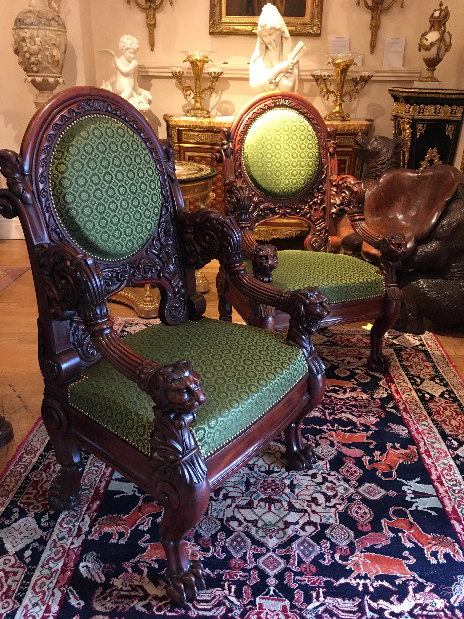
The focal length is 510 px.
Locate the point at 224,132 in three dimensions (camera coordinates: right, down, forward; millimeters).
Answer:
(-36, -822, 2365)

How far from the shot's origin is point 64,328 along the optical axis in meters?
1.45

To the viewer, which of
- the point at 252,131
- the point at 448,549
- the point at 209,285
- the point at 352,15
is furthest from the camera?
the point at 352,15

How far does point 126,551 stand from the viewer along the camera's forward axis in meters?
1.56

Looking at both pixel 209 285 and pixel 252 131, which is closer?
pixel 252 131

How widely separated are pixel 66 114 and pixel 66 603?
53.0 inches

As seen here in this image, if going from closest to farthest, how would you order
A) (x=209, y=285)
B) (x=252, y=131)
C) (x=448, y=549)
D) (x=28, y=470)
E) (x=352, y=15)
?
(x=448, y=549)
(x=28, y=470)
(x=252, y=131)
(x=209, y=285)
(x=352, y=15)

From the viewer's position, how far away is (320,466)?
196 cm

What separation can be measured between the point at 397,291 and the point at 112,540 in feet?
5.36

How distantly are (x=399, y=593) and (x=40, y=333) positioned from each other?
1267mm

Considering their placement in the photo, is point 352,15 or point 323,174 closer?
point 323,174

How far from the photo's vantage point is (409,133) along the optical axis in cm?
411

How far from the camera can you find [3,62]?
4.51m

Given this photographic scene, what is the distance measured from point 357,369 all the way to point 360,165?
2443 mm

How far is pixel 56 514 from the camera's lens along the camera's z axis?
5.59 ft

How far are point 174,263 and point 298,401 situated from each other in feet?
2.05

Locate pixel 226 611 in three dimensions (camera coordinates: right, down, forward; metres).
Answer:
(-0.01, 0.82, 1.39)

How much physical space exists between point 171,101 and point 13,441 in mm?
3846

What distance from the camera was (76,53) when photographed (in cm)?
455

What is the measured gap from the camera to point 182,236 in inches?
69.4

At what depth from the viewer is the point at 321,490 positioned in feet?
6.03

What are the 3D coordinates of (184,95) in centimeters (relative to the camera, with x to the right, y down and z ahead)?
(-44, -197, 471)

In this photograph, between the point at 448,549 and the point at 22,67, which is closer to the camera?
the point at 448,549
